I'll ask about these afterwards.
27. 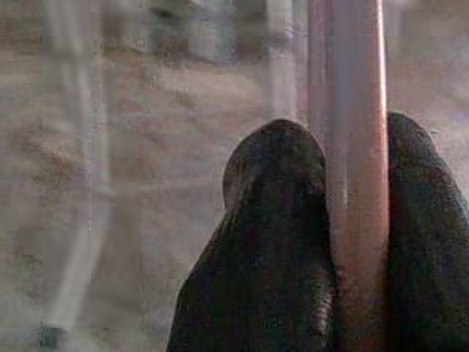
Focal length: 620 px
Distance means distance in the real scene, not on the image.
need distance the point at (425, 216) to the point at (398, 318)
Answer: 1.1 cm.
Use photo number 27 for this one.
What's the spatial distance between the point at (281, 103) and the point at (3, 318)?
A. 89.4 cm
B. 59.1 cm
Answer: B.
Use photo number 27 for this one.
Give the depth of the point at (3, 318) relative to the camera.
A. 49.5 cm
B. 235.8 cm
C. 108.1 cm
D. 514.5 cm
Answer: C.
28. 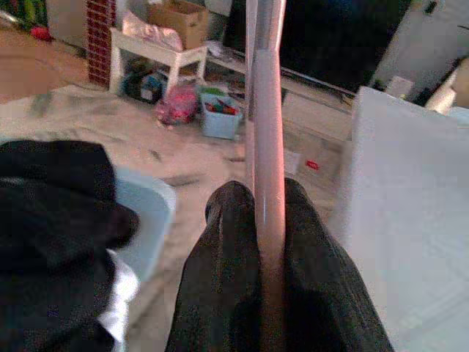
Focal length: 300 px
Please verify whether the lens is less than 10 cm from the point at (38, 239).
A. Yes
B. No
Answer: B.
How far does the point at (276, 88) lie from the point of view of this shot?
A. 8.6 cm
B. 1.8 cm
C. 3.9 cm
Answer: A.
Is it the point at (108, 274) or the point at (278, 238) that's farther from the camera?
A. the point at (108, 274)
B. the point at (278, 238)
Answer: A.
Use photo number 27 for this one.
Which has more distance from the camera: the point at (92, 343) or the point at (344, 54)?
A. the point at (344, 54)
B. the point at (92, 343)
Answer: B.
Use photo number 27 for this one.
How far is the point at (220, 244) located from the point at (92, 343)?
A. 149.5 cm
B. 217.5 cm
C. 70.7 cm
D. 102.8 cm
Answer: D.
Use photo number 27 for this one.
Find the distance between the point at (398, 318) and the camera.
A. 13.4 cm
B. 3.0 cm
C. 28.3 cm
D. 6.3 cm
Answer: D.
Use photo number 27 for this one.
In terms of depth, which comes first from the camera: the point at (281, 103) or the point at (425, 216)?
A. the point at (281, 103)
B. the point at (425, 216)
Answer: B.
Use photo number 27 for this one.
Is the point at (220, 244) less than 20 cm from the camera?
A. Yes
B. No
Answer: A.
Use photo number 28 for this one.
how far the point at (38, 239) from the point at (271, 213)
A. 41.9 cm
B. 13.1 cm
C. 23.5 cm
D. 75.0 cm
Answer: C.
